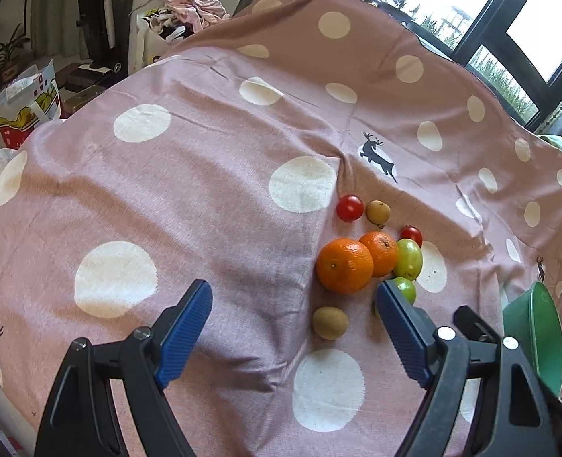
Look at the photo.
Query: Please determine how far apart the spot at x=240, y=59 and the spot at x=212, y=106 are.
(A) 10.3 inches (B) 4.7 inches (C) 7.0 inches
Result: (C) 7.0 inches
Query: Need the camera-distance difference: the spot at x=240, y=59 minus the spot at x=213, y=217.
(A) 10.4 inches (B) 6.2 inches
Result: (B) 6.2 inches
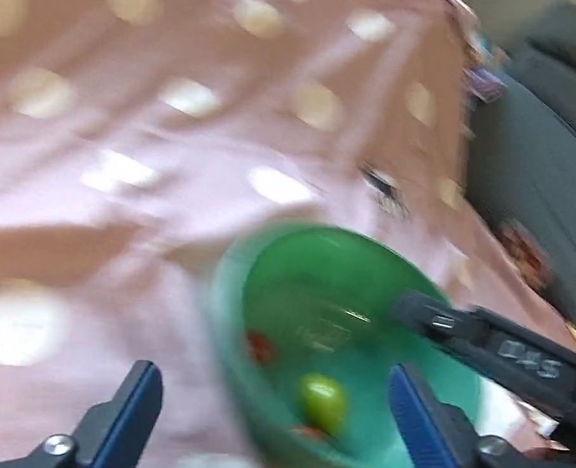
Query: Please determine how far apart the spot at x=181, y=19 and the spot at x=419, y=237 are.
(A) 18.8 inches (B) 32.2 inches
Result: (A) 18.8 inches
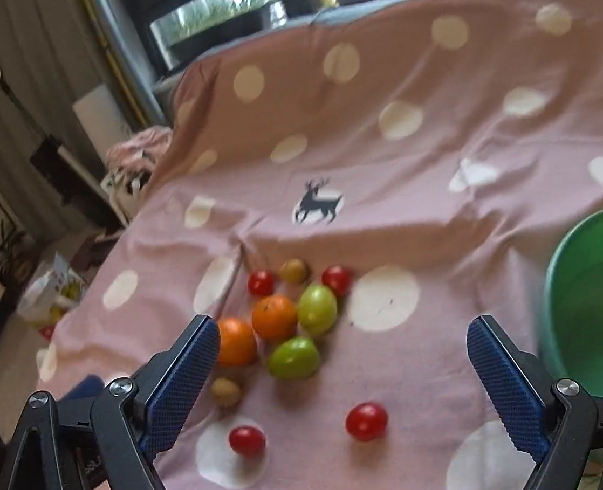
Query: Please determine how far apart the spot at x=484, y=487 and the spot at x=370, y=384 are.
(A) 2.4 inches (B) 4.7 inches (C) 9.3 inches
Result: (B) 4.7 inches
